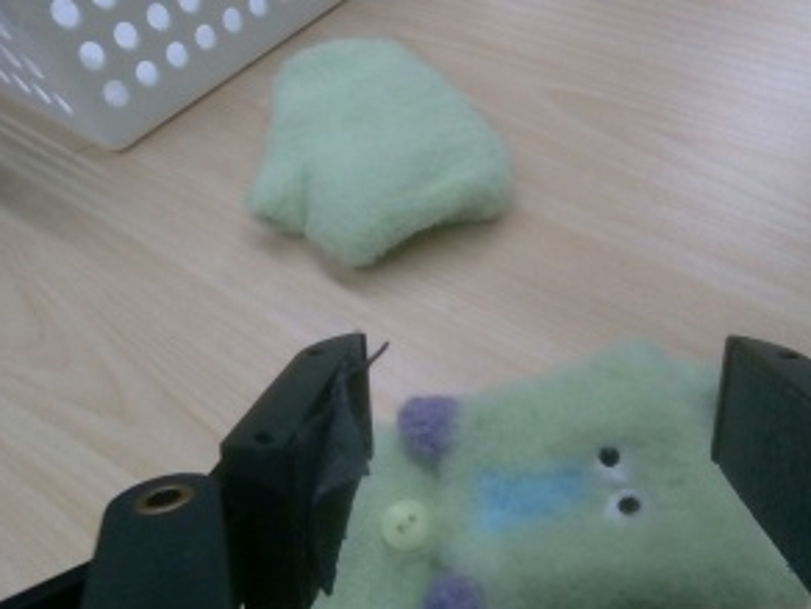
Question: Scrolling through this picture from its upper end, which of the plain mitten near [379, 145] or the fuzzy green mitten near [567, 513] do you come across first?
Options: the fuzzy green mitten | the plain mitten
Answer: the plain mitten

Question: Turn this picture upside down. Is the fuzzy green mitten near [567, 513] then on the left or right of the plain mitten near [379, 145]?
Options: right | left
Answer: left

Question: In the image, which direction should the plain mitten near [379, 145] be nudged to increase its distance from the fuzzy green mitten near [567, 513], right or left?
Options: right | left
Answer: left

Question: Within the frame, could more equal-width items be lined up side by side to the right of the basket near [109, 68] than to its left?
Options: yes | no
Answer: yes

